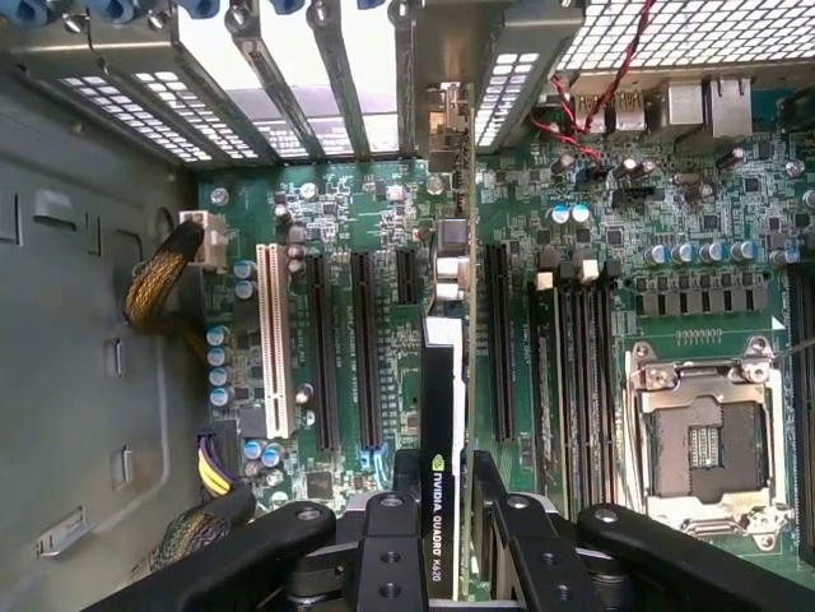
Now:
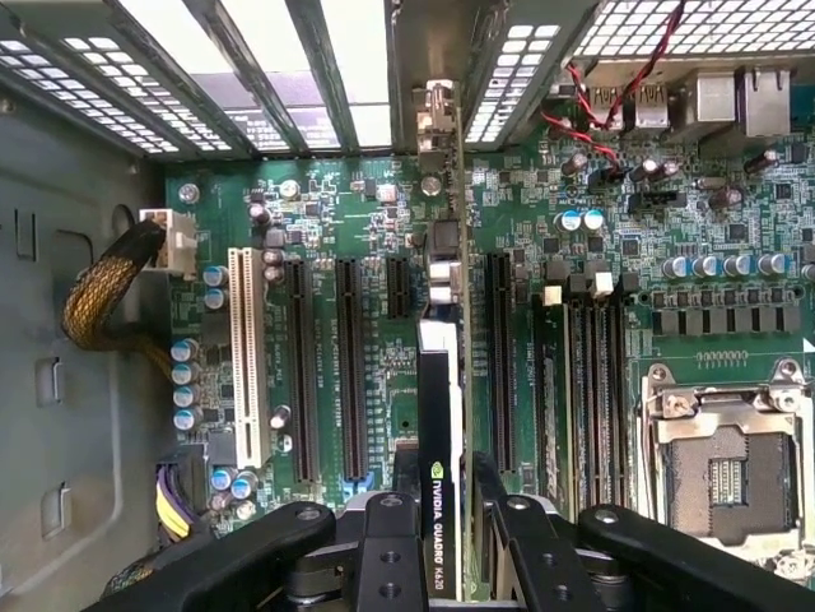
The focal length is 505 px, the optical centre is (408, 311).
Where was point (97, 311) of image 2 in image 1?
[154, 298]
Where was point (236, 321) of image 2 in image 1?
[264, 309]
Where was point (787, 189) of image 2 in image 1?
[755, 183]
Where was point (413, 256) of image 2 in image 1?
[420, 249]
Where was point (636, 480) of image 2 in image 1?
[623, 446]
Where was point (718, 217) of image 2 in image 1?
[694, 209]
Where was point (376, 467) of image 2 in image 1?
[389, 438]
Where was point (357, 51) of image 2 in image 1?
[371, 75]
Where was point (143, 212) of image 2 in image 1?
[182, 213]
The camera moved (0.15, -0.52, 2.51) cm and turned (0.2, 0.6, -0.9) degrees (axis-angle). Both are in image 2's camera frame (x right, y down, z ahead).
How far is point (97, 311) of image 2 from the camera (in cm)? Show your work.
Same point in image 1: (154, 298)
Lens distortion: small
With the camera's turn undone = (154, 298) rotated by (-0.2, -0.6, 0.9) degrees = (148, 296)
Shift in x = 148 - 97 = 51 px
Pixels from centre = 148 - 408 = -260 px
Depth = (focal length · move right - pixels from centre · move ahead) / shift = (505 · 0.15 - (-260) · 2.51) / 51 = (75.75 - (-652.6)) / 51 = 728.35 / 51 = 14.3 cm
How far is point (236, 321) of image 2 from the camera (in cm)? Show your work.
Same point in image 1: (264, 309)
Lens distortion: small
With the camera's turn undone = (264, 309) rotated by (-0.2, -0.6, 0.9) degrees = (258, 308)
Shift in x = 258 - 236 = 22 px
Pixels from centre = 258 - 408 = -150 px
Depth = (focal length · move right - pixels from centre · move ahead) / shift = (505 · 0.15 - (-150) · 2.51) / 22 = (75.75 - (-376.5)) / 22 = 452.25 / 22 = 20.6 cm
